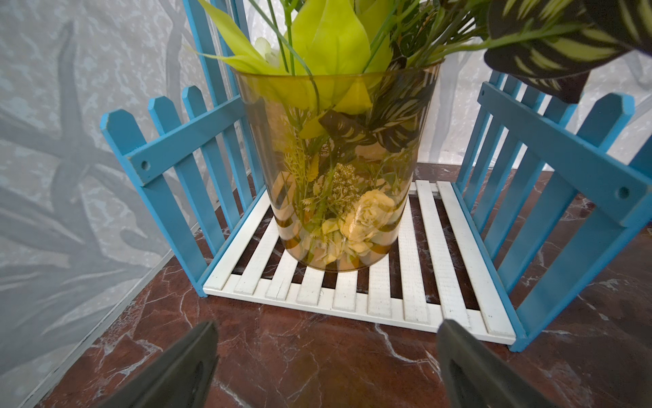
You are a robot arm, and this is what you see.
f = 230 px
How far above or below the gripper's pointing line does the vase sit in the in-hand camera? Give it in mm.
25 mm up.
How far do I need to slide sideways to line up with the vase? Give it in mm.
Looks like 11 mm to the right.
How far would my fingertips travel in a straight line to get to the plant stand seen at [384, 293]? Give it in mm.
129 mm away.
How far ahead of the fingertips is the vase, measured along the gripper's pointing direction? Give it in mm.
102 mm forward.
